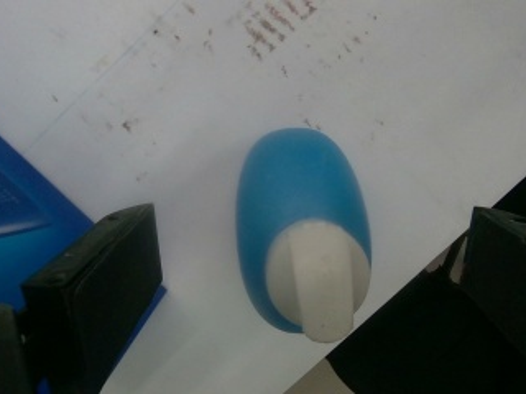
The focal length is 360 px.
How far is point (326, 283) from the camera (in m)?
0.101
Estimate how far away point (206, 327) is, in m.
0.306
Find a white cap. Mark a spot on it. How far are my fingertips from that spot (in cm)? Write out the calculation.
Where the fingertips would meet: pixel (305, 221), depth ≈ 11.4 cm
White cap: pixel (319, 268), depth ≈ 10.2 cm
Ahead = object depth − fingertip depth = 10.2 − 11.4 = -1.2 cm
Right of the fingertips ≈ 0.3 cm
Down from the fingertips ≈ 1.3 cm
Total distance = √(ahead² + right² + down²) = √((-1.2)² + 0.3² + 1.3²) = 1.8 cm
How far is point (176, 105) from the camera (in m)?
0.281
